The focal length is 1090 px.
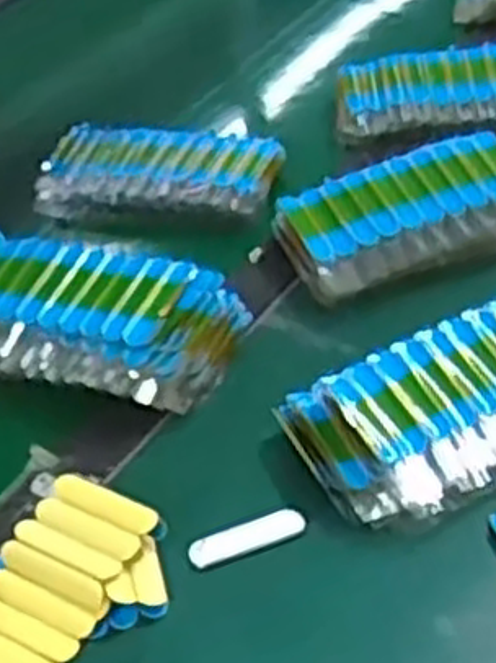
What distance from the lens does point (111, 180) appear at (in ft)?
2.583

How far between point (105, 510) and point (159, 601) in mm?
55

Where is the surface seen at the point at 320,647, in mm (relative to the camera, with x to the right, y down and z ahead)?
(35, 154, 515)

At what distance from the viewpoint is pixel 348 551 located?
0.549m

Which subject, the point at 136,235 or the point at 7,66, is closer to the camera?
the point at 136,235

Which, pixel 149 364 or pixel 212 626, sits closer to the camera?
pixel 212 626

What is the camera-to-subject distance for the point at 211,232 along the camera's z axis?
2.490ft

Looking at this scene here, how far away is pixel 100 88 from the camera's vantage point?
6.962ft

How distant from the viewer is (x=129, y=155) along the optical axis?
0.813 m

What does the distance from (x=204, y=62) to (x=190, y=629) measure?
1.817 m

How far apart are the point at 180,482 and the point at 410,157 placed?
0.278 m

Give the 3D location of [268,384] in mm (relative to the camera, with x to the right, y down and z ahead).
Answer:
(12, 31, 636)

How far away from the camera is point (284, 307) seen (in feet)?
2.250

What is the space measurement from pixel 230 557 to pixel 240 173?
306 mm

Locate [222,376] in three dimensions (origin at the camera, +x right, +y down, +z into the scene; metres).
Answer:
(-0.015, 0.027, 0.645)

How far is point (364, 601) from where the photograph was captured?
20.76 inches

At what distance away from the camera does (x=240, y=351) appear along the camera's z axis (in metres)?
0.662

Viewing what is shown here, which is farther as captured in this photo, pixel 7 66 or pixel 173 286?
pixel 7 66

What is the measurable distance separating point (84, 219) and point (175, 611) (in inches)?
13.52

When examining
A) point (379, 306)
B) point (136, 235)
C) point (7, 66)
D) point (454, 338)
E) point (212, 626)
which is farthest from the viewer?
point (7, 66)

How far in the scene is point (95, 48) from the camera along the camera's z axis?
2.076m

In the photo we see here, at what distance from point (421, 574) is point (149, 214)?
35.1cm

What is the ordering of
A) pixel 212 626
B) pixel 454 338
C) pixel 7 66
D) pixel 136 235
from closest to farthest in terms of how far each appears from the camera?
pixel 212 626 → pixel 454 338 → pixel 136 235 → pixel 7 66
